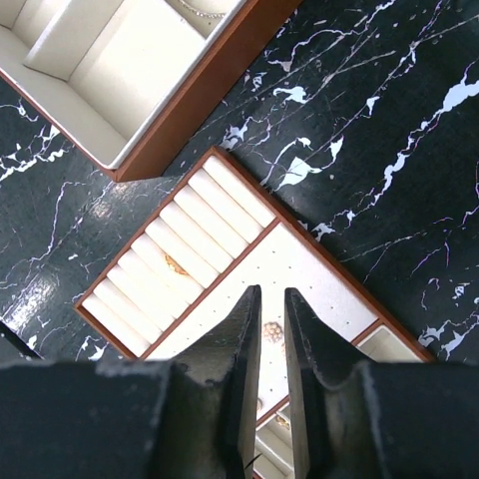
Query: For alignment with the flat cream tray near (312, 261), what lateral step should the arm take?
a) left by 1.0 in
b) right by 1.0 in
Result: b
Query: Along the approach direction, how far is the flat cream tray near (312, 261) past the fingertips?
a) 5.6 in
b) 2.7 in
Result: b
